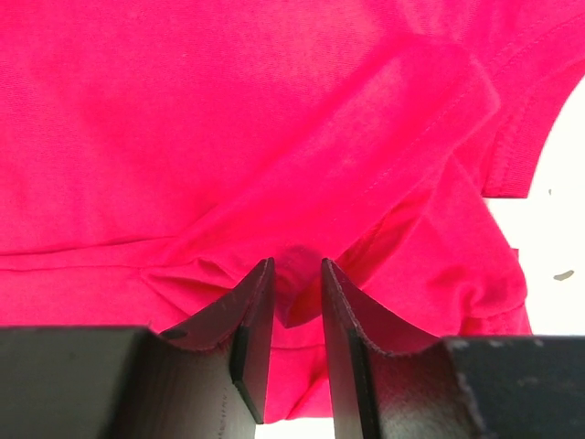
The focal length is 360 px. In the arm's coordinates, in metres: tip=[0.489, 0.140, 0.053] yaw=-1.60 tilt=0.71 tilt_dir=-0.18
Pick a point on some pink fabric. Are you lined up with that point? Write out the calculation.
Pink fabric: at (187, 141)
Where the gripper would land if lowered vertically: (292, 258)
Gap right in the image ≈ -0.046 m
Gap up in the image ≈ 0.053 m
Image right, in the arm's axes = (cos(yaw), sin(yaw)) = (cos(-1.60), sin(-1.60)) = (-0.029, -1.000)
Image up, in the arm's axes = (-sin(yaw), cos(yaw)) = (1.000, -0.029)
Move = gap right * image right + gap up * image up = -0.046 * (-0.029, -1.000) + 0.053 * (1.000, -0.029) = (0.054, 0.044) m
Goal = tip + move = (0.489, 0.140) + (0.054, 0.044) = (0.543, 0.184) m
Distance to move = sqrt(0.054^2 + 0.044^2) = 0.070 m
Lined up (within 0.02 m)? 0.070 >= 0.02, so no
